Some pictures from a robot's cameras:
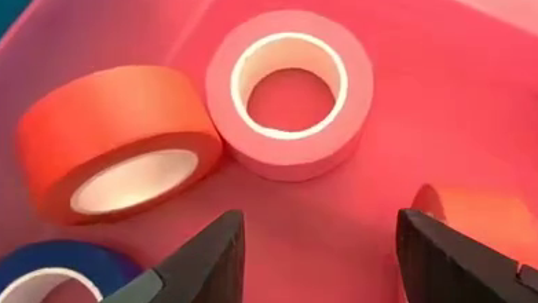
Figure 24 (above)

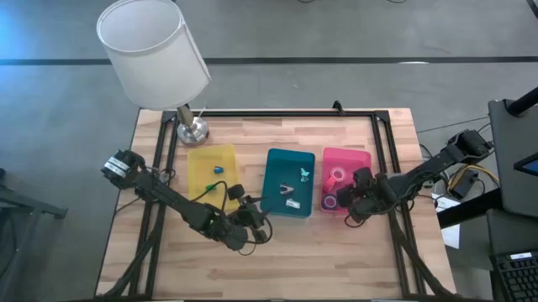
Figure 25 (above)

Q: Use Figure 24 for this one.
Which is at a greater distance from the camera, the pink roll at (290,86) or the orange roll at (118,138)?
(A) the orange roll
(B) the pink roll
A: B
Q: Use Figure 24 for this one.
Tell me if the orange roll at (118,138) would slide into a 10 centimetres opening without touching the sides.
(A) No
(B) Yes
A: B
